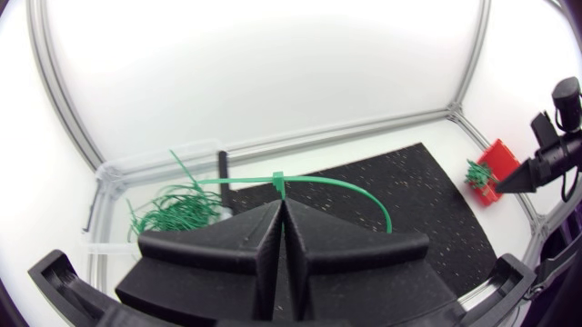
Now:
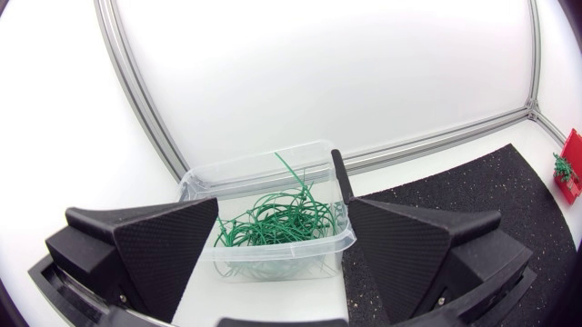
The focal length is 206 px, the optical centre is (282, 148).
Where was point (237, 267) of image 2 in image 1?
hidden
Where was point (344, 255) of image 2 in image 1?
hidden
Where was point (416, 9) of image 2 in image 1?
[334, 9]
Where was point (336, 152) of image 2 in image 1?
[223, 153]
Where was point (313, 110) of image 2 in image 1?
[211, 103]
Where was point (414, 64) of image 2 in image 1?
[319, 62]
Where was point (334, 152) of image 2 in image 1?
[220, 153]
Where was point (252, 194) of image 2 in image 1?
[158, 181]
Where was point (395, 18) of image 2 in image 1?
[306, 17]
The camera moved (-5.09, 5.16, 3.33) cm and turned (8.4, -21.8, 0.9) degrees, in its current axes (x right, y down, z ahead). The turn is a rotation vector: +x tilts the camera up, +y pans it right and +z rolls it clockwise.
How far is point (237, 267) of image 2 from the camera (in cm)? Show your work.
Same point in image 1: hidden, so can't triangulate
Depth by eye ≈ 28.0 cm
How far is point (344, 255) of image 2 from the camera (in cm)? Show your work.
Same point in image 1: hidden, so can't triangulate
Depth by eye ≈ 31.4 cm
